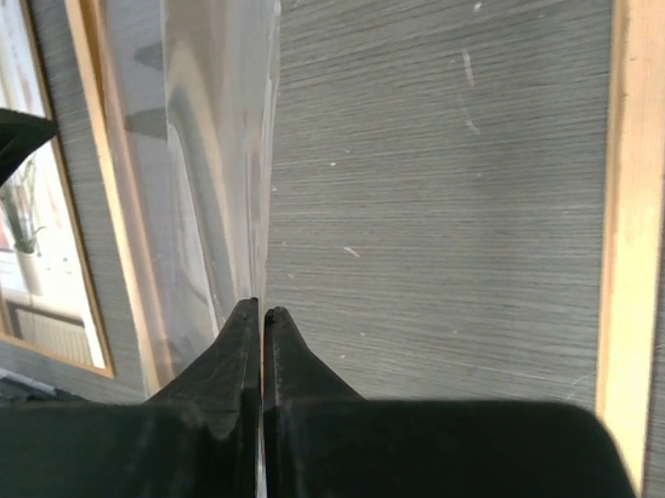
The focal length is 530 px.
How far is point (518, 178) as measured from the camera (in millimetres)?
247

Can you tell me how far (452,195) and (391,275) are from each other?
57mm

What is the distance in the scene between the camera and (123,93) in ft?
1.181

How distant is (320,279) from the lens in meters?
0.321

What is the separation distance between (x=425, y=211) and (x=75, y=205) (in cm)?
31.0

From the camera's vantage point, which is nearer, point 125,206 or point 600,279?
point 600,279

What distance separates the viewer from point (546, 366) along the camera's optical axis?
267mm

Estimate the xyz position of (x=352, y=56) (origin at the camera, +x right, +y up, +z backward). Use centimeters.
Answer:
(0.9, 9.8, -26.8)

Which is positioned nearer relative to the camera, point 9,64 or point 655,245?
point 655,245

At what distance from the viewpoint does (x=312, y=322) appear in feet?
1.101

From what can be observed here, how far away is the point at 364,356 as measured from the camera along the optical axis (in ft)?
1.058

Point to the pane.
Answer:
[215,136]

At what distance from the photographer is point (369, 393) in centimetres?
32.8

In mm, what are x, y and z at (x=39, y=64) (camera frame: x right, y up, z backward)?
(-236, 149, -397)

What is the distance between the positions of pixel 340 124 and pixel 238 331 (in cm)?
19.1

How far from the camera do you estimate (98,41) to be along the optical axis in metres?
0.356

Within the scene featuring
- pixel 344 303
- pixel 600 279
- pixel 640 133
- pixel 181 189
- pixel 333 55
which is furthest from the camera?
pixel 181 189

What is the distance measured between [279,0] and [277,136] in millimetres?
73
